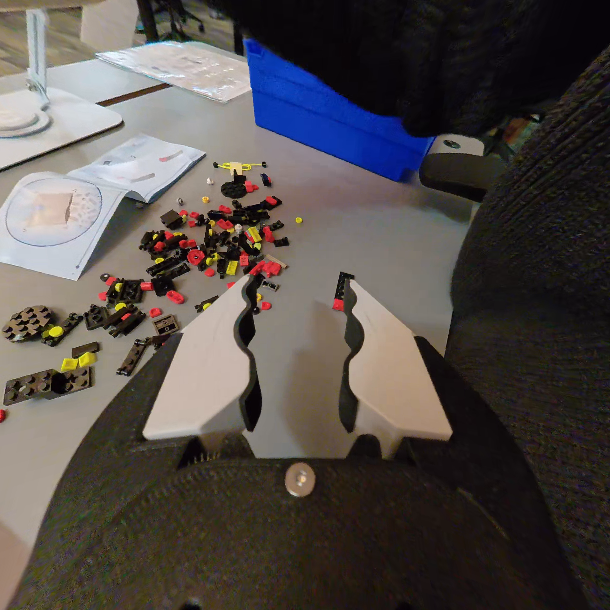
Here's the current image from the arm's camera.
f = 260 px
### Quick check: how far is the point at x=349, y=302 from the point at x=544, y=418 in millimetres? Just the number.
133

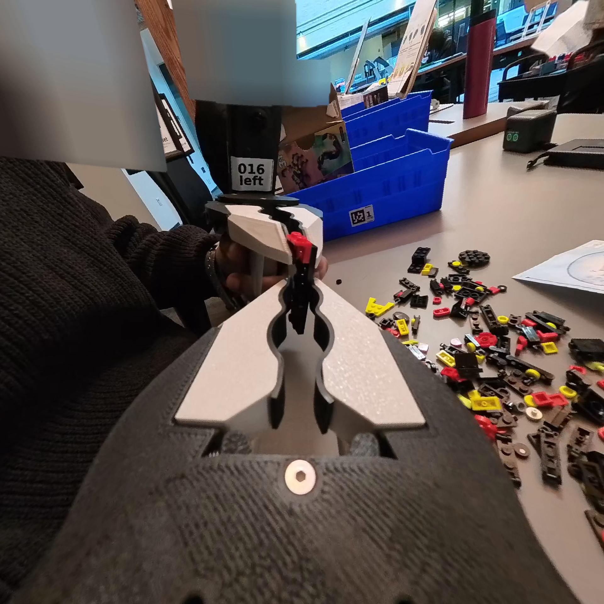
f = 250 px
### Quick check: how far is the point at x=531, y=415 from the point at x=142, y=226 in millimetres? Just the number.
440

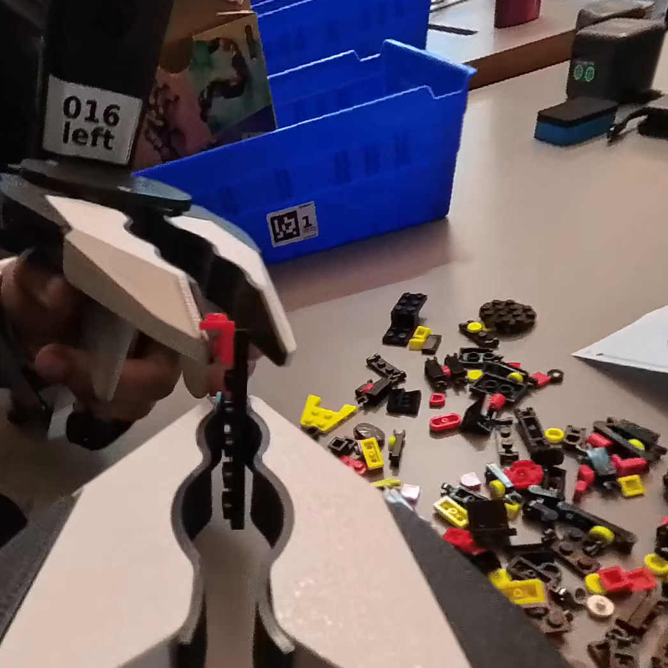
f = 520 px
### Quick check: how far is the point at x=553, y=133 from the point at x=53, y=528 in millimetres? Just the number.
602

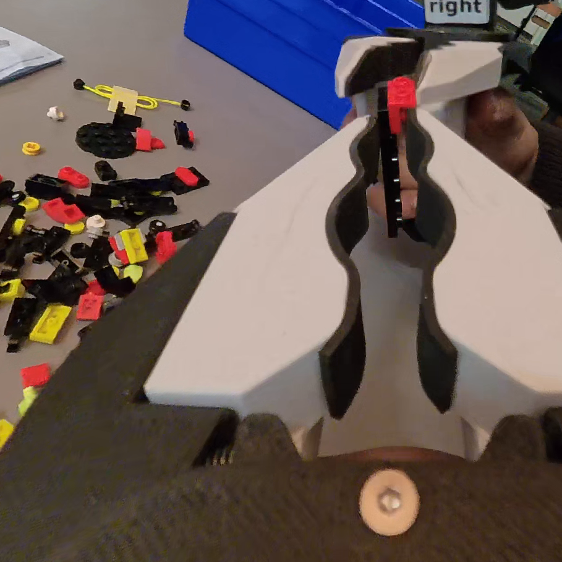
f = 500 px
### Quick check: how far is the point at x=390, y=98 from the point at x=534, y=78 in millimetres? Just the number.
2586

